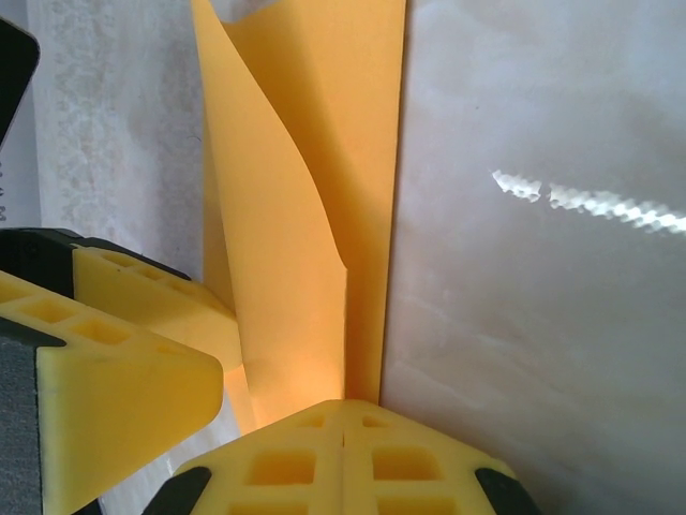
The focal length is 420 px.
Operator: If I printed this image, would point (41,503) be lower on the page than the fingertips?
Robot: Yes.
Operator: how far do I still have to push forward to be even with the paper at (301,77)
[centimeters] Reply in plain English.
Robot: The forward distance from the fingertips along the gripper's pointing direction to the paper at (301,77) is 4.1 cm.
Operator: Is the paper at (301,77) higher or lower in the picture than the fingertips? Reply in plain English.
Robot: The paper at (301,77) is higher in the picture.
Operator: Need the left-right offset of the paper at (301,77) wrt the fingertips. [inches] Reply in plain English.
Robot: To be in line with the paper at (301,77), the fingertips should slide 0.4 in left.
